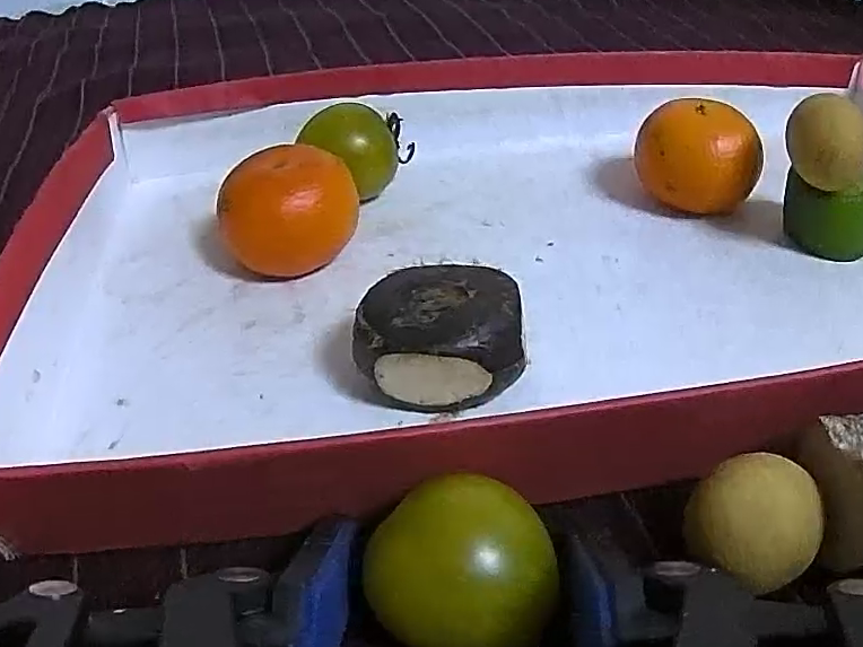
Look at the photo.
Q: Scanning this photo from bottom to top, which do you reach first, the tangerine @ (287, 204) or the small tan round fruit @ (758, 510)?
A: The small tan round fruit
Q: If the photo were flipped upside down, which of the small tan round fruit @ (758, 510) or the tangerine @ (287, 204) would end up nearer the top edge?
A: The small tan round fruit
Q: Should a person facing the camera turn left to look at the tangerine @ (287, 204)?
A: No
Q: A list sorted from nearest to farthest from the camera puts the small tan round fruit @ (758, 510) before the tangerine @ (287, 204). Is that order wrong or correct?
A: Correct
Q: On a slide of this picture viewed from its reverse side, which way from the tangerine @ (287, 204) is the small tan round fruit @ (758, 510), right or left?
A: Left
